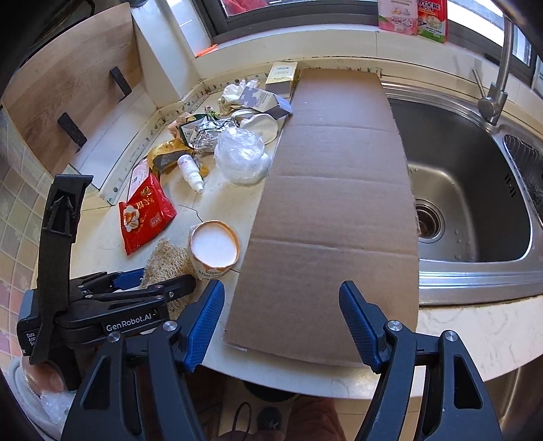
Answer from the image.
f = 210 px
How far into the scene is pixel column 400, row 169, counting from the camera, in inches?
Seen from the camera, pixel column 400, row 169 lies at a depth of 8.0 in.
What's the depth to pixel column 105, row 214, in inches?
The range from the camera to pixel column 105, row 214 is 12.3 in.
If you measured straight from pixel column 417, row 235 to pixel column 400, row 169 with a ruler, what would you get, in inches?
Between pixel column 417, row 235 and pixel column 400, row 169, the distance is 3.3 in.
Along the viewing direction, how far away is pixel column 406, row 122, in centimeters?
Measured from the camera, pixel column 406, row 122 is 33.1 cm away.
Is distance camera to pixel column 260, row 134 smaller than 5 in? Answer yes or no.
No.
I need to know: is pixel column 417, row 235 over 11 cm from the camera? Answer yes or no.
Yes.
